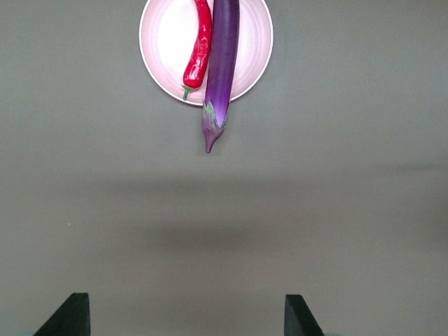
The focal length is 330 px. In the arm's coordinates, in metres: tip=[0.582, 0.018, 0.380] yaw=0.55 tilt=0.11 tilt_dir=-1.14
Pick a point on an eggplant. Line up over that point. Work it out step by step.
Eggplant: pixel (225, 39)
Going straight down, the gripper lands at: (206, 168)
Offset right in the image: about 0.031 m
Offset up in the image: about 0.189 m
Image right, in the arm's axes = (cos(yaw), sin(yaw)) = (cos(0.55), sin(0.55)) = (0.853, 0.523)
Image up, in the arm's axes = (-sin(yaw), cos(yaw)) = (-0.523, 0.853)
Move = offset right * image right + offset up * image up = 0.031 * (0.853, 0.523) + 0.189 * (-0.523, 0.853) = (-0.072, 0.177) m
Target = tip + move = (0.582, 0.018) + (-0.072, 0.177) = (0.510, 0.195) m
Distance to move = sqrt((-0.072)^2 + 0.177^2) = 0.191 m
Lined up before moving (within 0.02 m)? 0.191 >= 0.02, so no
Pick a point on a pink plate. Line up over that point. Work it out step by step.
Pink plate: pixel (168, 32)
Going straight down, the gripper lands at: (206, 168)
Offset right in the image: about -0.054 m
Offset up in the image: about 0.208 m
Image right, in the arm's axes = (cos(yaw), sin(yaw)) = (cos(0.55), sin(0.55)) = (0.853, 0.523)
Image up, in the arm's axes = (-sin(yaw), cos(yaw)) = (-0.523, 0.853)
Move = offset right * image right + offset up * image up = -0.054 * (0.853, 0.523) + 0.208 * (-0.523, 0.853) = (-0.155, 0.149) m
Target = tip + move = (0.582, 0.018) + (-0.155, 0.149) = (0.427, 0.167) m
Distance to move = sqrt((-0.155)^2 + 0.149^2) = 0.215 m
Lined up before moving (within 0.02 m)? 0.215 >= 0.02, so no
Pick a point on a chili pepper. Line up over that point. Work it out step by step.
Chili pepper: pixel (194, 73)
Going straight down, the gripper lands at: (206, 168)
Offset right in the image: about -0.014 m
Offset up in the image: about 0.145 m
Image right, in the arm's axes = (cos(yaw), sin(yaw)) = (cos(0.55), sin(0.55)) = (0.853, 0.523)
Image up, in the arm's axes = (-sin(yaw), cos(yaw)) = (-0.523, 0.853)
Move = offset right * image right + offset up * image up = -0.014 * (0.853, 0.523) + 0.145 * (-0.523, 0.853) = (-0.088, 0.116) m
Target = tip + move = (0.582, 0.018) + (-0.088, 0.116) = (0.494, 0.134) m
Distance to move = sqrt((-0.088)^2 + 0.116^2) = 0.146 m
Lined up before moving (within 0.02 m)? 0.146 >= 0.02, so no
